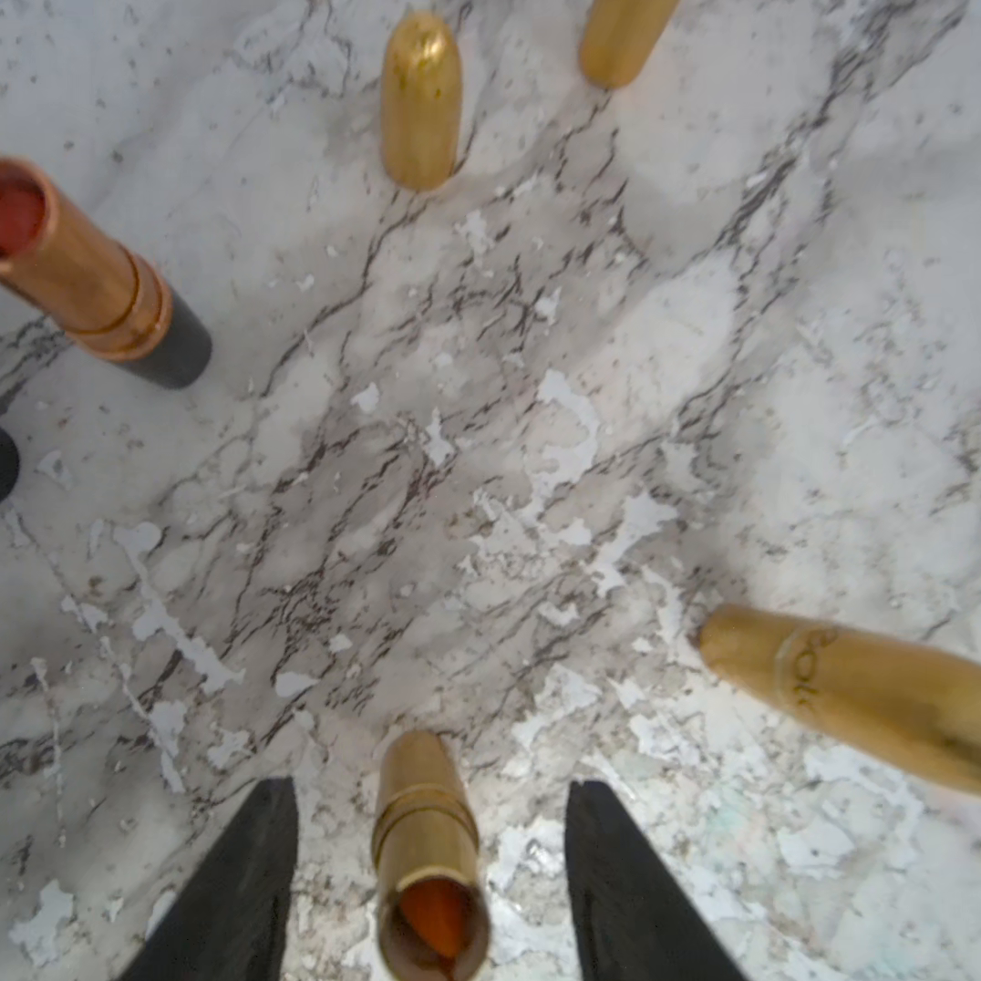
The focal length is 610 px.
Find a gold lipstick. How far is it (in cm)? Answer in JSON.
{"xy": [911, 703], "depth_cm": 9.1}
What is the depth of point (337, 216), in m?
0.153
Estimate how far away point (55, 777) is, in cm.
13.9
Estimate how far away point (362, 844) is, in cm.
14.0
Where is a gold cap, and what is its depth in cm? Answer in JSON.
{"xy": [425, 68], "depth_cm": 12.1}
